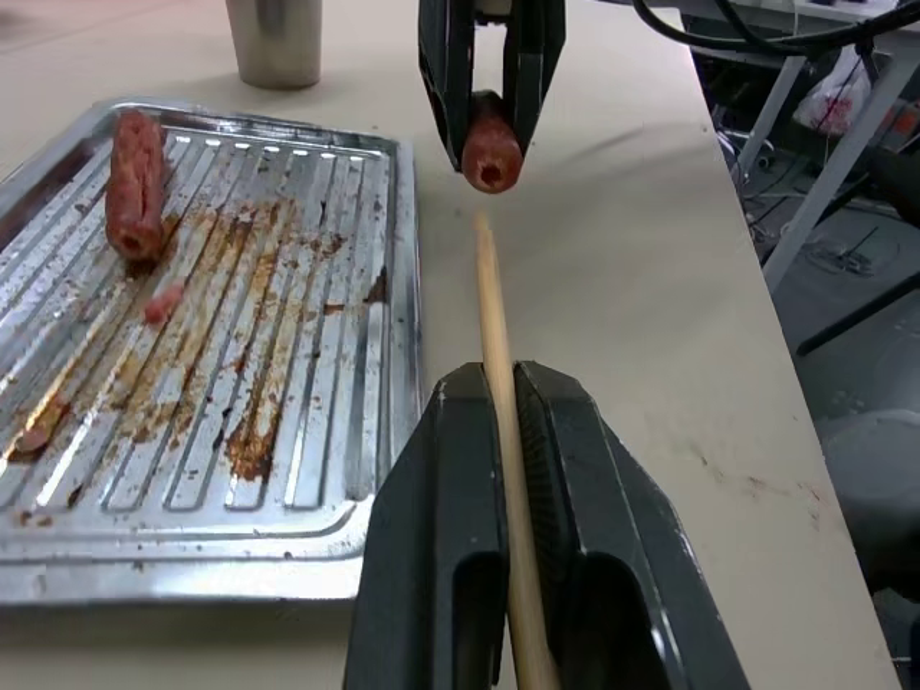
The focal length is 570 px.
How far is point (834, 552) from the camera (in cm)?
14.2
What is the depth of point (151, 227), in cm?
19.1
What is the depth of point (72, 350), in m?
0.160
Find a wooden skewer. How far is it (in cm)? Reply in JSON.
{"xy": [492, 309], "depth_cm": 12.9}
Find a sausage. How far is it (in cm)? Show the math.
Location: (492, 151)
Edges: (466, 137), (521, 149)
Apparent size = sqrt((521 - 466)^2 + (149 - 137)^2) = 56 px
Physical size: about 1.6 cm
Distance = focal length * physical size / apparent size = 570 * 1.6 / 56 = 16.3 cm
